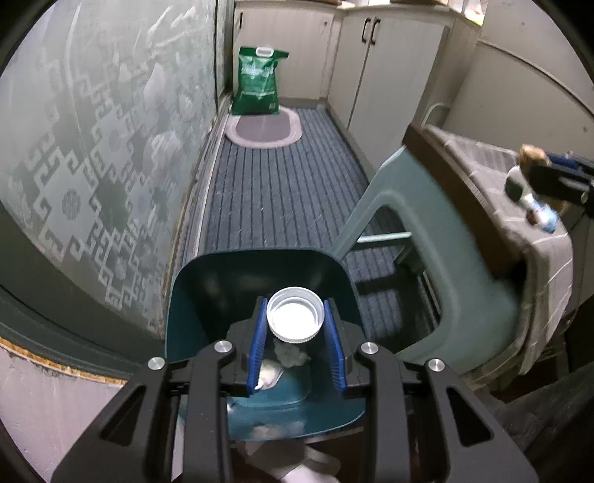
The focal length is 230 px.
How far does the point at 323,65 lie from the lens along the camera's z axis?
3.365ft

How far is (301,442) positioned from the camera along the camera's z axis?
1.151ft

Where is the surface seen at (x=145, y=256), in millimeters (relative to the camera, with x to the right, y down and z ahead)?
(-234, 16, 304)

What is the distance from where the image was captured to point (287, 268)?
319 mm

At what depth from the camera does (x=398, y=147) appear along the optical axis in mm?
619

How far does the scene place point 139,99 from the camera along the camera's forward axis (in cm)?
22.7

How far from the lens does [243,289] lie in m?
0.346

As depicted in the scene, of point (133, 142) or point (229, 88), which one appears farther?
point (229, 88)

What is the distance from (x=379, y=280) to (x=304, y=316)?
0.548 meters

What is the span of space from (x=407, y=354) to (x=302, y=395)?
0.296m

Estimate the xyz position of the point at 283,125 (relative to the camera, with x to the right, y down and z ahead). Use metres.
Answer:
(-0.057, -0.633, 1.079)

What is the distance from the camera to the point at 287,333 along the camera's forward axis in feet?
0.362

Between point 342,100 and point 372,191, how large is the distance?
0.998 meters

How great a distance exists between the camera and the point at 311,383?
0.428 meters

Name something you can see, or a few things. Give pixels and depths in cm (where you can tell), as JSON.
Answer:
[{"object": "white bottle cap", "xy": [294, 318], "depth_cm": 11.7}, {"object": "pale green chair", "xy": [438, 237], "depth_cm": 18.5}, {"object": "blue-white wrapper", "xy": [546, 217]}, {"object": "green bag", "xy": [259, 81], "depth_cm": 99.0}, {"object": "open teal trash bin", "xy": [208, 286], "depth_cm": 30.8}]

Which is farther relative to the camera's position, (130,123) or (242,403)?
(242,403)

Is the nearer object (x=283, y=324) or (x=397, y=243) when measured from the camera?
(x=283, y=324)

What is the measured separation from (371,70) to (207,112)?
654 mm
